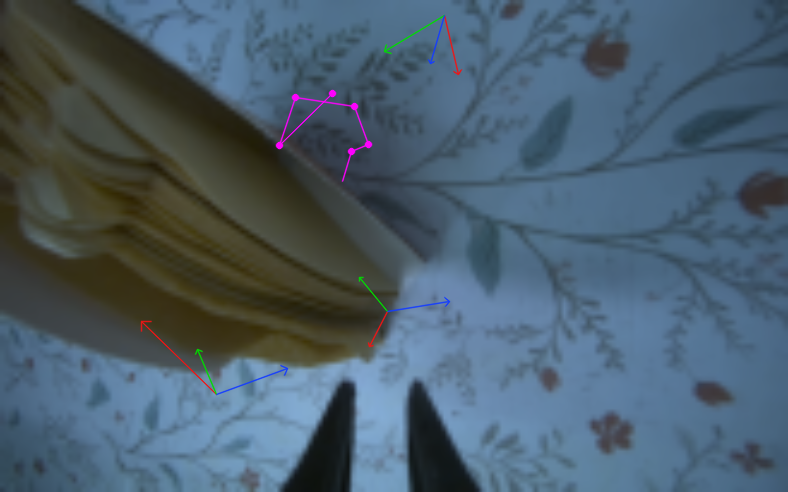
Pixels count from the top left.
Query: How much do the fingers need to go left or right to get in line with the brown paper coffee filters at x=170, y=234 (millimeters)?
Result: 53 to the left
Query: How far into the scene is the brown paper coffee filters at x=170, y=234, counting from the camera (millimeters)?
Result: 72
